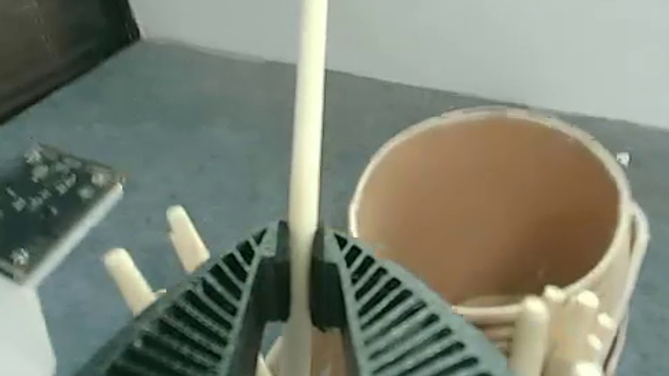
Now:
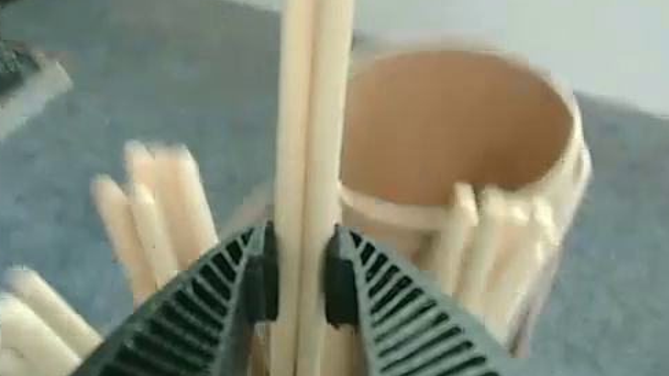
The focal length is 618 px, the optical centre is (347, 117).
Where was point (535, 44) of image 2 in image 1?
[575, 78]
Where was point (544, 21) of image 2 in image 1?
[582, 54]
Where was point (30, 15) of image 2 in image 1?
[86, 98]
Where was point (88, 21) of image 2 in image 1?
[140, 98]
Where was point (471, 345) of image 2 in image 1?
on the gripper
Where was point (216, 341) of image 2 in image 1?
on the gripper
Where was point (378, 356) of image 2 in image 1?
on the gripper
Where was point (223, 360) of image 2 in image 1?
on the gripper
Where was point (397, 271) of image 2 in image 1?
on the gripper
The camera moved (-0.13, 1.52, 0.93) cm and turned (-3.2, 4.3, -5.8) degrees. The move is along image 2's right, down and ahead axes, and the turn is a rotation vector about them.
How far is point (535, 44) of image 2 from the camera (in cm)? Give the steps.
Match in image 1: (575, 78)
Lens distortion: small
With the camera's turn undone = (575, 78) rotated by (3.2, -4.3, 5.8) degrees = (529, 65)
Disparity in y = 65 - 44 = 21 px
Pixels from centre = 65 - 117 = -52 px
Depth = (focal length * move down - pixels from centre * move ahead) / disparity = (618 * 1.52 - (-52) * 0.93) / 21 = (939.36 - (-48.36)) / 21 = 987.72 / 21 = 47.0 cm
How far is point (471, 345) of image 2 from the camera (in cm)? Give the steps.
Match in image 1: it moves with the camera, so can't triangulate
Estimated depth: about 9.0 cm
